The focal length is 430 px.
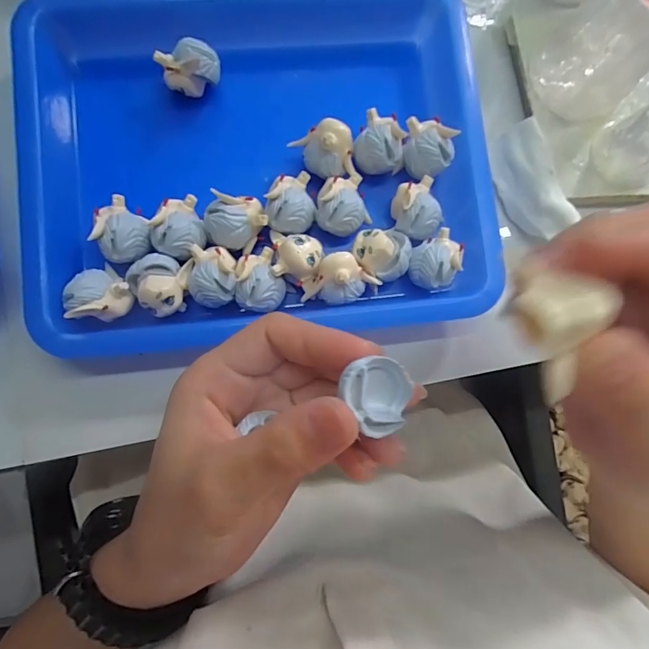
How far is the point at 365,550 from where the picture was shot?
0.671 feet

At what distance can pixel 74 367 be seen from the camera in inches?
8.20

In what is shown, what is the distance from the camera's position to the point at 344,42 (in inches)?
9.16

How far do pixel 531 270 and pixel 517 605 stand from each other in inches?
5.48

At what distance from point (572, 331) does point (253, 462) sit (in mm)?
93

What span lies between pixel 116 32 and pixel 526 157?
21.7 cm

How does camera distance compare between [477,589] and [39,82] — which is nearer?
[477,589]

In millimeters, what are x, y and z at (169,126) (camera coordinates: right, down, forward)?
(-82, -104, 224)

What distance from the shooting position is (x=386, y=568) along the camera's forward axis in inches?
7.53

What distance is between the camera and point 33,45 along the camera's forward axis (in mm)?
200

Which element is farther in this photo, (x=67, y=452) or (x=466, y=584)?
(x=67, y=452)

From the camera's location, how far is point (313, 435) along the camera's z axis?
0.12 m

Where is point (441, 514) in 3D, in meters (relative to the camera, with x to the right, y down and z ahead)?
(0.062, 0.101, 0.226)

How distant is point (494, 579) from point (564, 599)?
0.03 m

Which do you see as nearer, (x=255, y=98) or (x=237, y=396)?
(x=237, y=396)

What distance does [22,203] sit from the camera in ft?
0.63

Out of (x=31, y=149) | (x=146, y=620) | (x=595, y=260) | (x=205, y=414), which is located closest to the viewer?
(x=595, y=260)

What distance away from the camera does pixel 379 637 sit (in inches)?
6.11

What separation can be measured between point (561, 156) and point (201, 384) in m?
0.22

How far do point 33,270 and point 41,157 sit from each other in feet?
0.18

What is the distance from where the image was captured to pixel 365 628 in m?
0.16

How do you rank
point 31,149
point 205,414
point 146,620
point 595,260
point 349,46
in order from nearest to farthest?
1. point 595,260
2. point 205,414
3. point 146,620
4. point 31,149
5. point 349,46

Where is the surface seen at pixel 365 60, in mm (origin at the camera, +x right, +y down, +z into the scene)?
(23, -148, 238)
